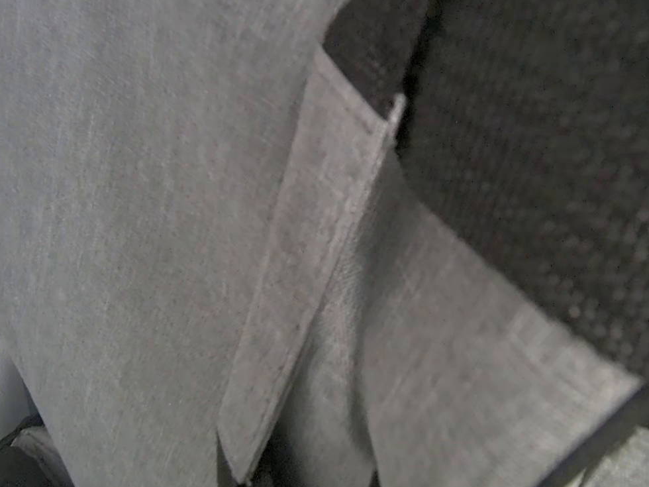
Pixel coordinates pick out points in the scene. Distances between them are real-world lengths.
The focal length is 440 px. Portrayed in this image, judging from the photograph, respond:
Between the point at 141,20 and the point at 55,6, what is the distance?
0.04 m

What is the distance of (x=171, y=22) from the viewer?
0.11 metres

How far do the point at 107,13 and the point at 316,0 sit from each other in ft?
0.26

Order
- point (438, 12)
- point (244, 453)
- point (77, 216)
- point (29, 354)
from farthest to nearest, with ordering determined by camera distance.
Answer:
point (29, 354) > point (77, 216) > point (244, 453) > point (438, 12)

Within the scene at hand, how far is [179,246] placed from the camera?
0.13 m

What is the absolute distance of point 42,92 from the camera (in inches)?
6.33

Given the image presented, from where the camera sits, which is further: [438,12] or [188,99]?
[188,99]

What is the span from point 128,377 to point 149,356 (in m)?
0.02

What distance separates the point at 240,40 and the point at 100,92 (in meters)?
0.07

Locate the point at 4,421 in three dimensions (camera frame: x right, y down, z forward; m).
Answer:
(-0.214, 0.115, 0.350)

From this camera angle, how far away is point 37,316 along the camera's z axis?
0.638 feet

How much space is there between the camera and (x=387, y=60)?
0.06 metres

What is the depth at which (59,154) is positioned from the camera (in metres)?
0.16

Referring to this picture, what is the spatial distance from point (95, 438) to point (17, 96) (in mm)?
118

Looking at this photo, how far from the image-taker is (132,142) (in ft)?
0.44

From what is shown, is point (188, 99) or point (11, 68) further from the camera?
point (11, 68)

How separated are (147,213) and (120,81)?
0.110 feet

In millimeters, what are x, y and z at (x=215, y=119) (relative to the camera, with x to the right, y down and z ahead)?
(-23, -26, 105)

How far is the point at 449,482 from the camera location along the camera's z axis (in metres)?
0.06

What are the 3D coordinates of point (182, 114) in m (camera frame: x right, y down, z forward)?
(-0.032, -0.029, 0.114)

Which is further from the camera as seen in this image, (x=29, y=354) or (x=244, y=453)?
(x=29, y=354)

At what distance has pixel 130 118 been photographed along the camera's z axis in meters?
0.13

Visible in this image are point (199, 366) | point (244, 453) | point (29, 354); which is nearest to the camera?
point (244, 453)
